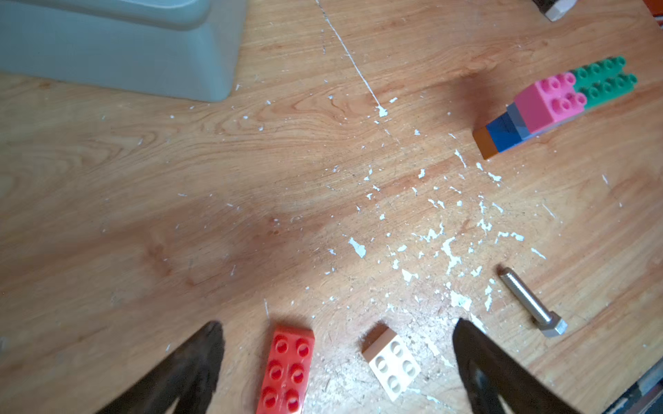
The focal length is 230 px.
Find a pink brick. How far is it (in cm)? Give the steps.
Pixel: (549, 102)
Opposite edges: (541, 80), (560, 121)
Size in pixels = √((560 - 541)² + (121 - 80)²) = 45 px
Physical size ≈ 3.2 cm
Distance from the camera = focal length · physical size / size in pixels = 230 · 3.2 / 45 = 16.4 cm
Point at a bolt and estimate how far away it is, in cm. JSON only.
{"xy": [551, 324], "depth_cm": 21.8}
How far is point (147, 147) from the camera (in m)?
0.203
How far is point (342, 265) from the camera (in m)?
0.212
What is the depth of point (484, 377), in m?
0.077
